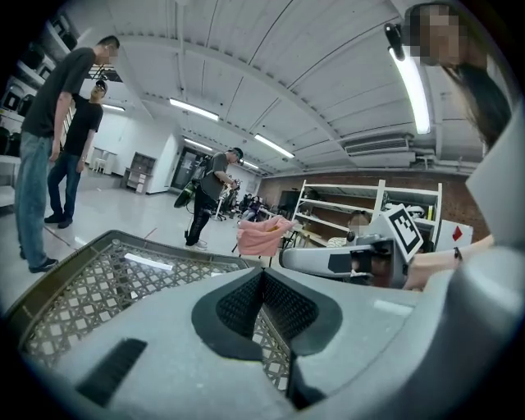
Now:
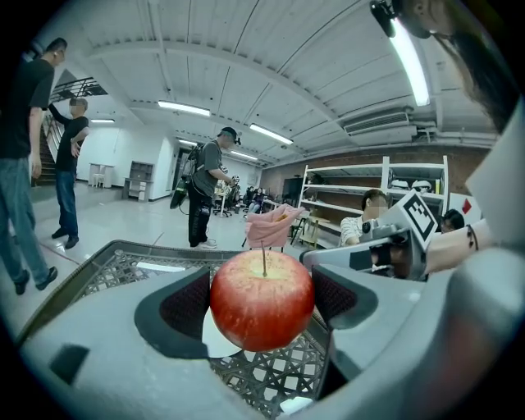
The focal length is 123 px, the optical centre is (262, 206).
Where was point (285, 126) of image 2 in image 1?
[289, 140]
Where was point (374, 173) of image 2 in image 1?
[369, 194]
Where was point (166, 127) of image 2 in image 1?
[173, 124]
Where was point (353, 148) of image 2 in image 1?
[351, 169]
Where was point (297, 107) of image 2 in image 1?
[302, 124]
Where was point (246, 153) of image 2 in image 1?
[248, 161]
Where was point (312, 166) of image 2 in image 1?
[310, 181]
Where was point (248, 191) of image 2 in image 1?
[246, 198]
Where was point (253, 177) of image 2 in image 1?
[253, 185]
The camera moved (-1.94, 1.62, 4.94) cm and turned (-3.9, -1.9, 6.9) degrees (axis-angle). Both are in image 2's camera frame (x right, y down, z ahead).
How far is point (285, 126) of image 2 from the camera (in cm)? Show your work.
Same point in image 1: (289, 140)
Lens distortion: too large to triangulate
Estimated depth ~ 307.2 cm
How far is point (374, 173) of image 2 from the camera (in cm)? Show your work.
Same point in image 1: (369, 194)
Lens distortion: too large to triangulate
Estimated depth ~ 204.0 cm
